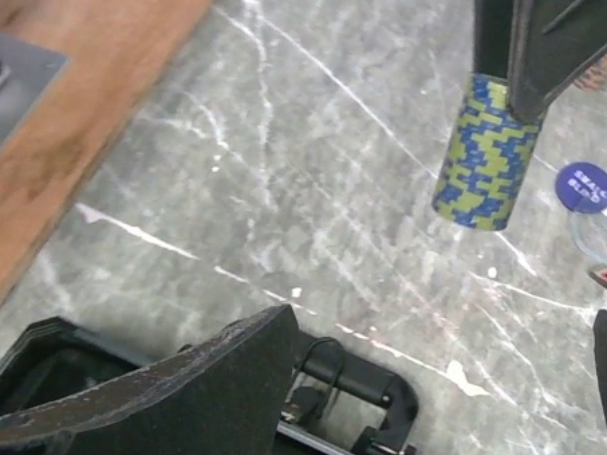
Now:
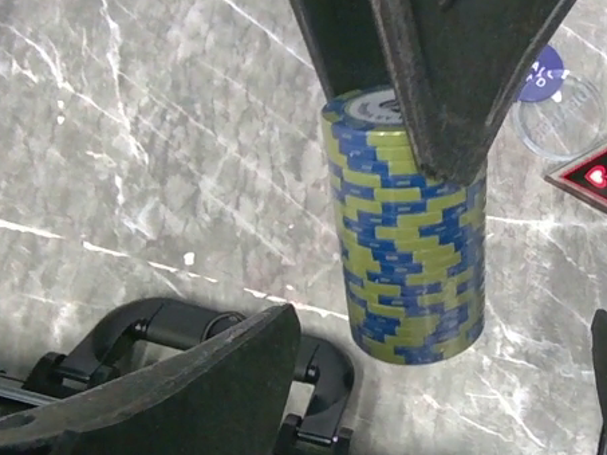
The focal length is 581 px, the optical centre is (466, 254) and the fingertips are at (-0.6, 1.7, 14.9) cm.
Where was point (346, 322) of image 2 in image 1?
[415, 365]
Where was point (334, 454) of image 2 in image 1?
out of view
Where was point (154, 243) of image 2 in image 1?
[271, 276]
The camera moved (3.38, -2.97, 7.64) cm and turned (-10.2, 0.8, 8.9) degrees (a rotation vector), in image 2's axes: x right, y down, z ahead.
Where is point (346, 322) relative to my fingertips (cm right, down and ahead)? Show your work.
Same point in image 1: (415, 365)
Lens distortion: small
Without the rotation = (415, 365) rotated by (10.2, -0.8, -8.9) degrees = (417, 268)
Disparity in x = 417 − 346 = 71 px
Pixels from centre = 417 − 466 = -49 px
Depth = (focal length × move right − pixels from centre × move ahead) ÷ disparity = (581 × 3.38 − (-49) × 7.64) ÷ 71 = (1963.78 − (-374.36)) ÷ 71 = 2338.14 ÷ 71 = 32.9 cm
Right of the camera = (x − centre x) × depth ÷ focal length = (346 − 466) × 32.9 ÷ 581 = -6.8 cm
Down from the camera = (y − centre y) × depth ÷ focal length = (322 − 254) × 32.9 ÷ 581 = 3.9 cm
Offset = (right, down, depth) − fingertips = (-6.8, 3.9, 32.9) − (-0.6, 1.7, 14.9) = (-6.2, 2.2, 18.0) cm
Is that point where the fingertips would close? no
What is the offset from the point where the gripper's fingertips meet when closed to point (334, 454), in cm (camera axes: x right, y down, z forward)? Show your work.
Same point in image 1: out of view, so can't triangulate
Depth by eye ≈ 27.1 cm
Right of the camera = (x − centre x) × depth ÷ focal length = (334 − 466) × 27.1 ÷ 581 = -6.2 cm
Down from the camera = (y − centre y) × depth ÷ focal length = (454 − 254) × 27.1 ÷ 581 = 9.3 cm
Offset = (right, down, depth) − fingertips = (-6.2, 9.3, 27.1) − (-0.6, 1.7, 14.9) = (-5.6, 7.6, 12.2) cm
Is that point where the fingertips would close? no
